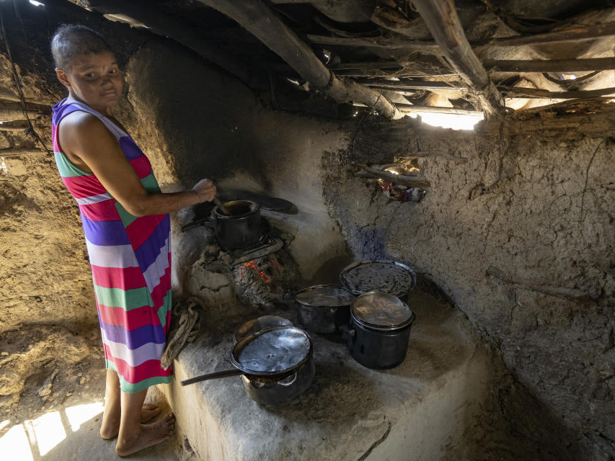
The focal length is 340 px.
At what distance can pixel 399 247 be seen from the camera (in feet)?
9.80

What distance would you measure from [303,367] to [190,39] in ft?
9.53

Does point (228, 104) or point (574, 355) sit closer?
point (574, 355)

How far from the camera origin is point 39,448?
258cm

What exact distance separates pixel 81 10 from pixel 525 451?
493 cm

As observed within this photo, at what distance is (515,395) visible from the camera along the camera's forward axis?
2.39 m

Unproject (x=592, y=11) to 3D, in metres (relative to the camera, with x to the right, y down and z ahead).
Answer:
(1.08, -0.83, 1.29)

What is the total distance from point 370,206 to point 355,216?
21cm

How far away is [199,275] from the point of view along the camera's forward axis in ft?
8.81

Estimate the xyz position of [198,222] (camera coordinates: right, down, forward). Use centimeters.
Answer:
(-99, -8, 304)

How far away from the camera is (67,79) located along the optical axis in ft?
5.48

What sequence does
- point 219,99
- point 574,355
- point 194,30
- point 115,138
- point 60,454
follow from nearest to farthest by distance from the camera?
point 115,138 < point 574,355 < point 60,454 < point 194,30 < point 219,99

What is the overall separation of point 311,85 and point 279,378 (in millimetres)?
2027

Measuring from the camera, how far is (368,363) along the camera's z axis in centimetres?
212

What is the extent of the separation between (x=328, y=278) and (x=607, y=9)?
101 inches

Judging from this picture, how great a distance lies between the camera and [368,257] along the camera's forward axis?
326 cm

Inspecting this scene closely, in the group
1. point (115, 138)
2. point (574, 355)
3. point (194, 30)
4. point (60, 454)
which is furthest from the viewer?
point (194, 30)

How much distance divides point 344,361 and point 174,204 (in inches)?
57.4

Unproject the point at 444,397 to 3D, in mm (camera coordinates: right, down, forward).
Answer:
(864, 1058, 2134)

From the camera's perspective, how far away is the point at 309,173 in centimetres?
350

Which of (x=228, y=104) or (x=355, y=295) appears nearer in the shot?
(x=355, y=295)

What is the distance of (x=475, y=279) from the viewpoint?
247 centimetres

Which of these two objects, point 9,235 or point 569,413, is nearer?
point 569,413
